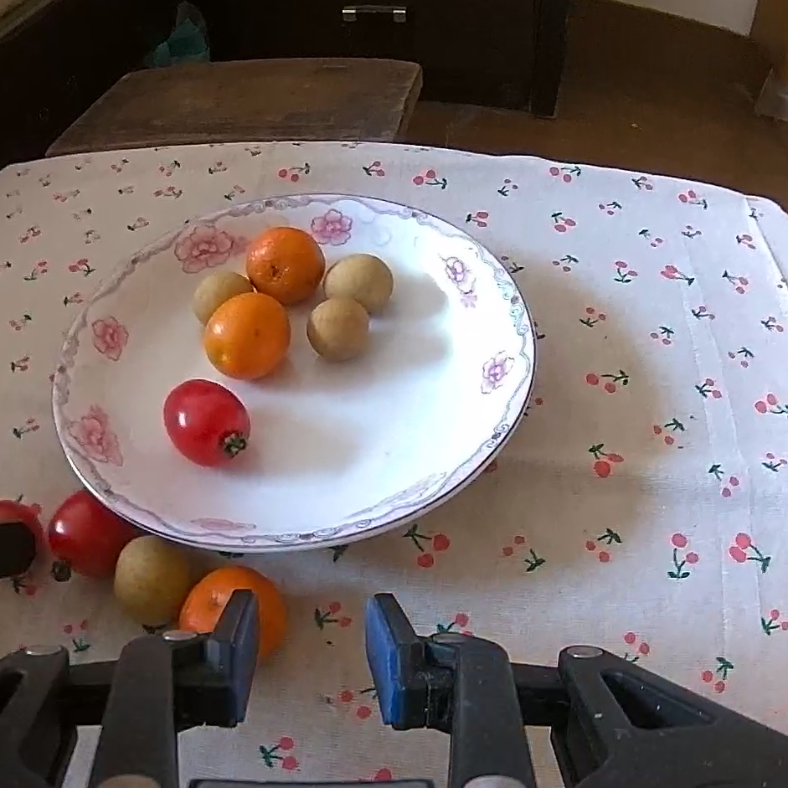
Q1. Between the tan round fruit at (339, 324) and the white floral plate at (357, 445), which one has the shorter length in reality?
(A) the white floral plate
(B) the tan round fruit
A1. B

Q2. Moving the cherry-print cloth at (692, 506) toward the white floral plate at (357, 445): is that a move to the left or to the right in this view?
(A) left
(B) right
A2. A

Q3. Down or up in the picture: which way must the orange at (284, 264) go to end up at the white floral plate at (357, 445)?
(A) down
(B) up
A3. A

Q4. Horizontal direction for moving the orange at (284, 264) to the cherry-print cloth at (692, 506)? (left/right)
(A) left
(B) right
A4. B

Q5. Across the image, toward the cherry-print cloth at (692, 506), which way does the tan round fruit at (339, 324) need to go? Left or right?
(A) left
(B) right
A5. B

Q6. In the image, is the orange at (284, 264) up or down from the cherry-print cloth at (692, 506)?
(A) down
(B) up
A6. B

